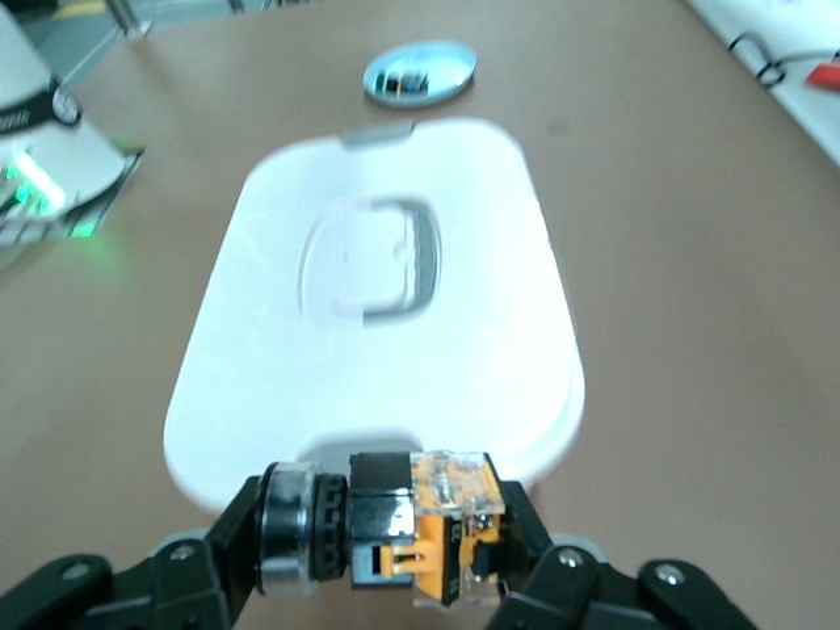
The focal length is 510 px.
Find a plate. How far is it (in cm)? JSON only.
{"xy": [424, 72], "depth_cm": 83.2}
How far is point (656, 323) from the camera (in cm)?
47.2
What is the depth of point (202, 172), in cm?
75.3
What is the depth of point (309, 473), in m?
0.14
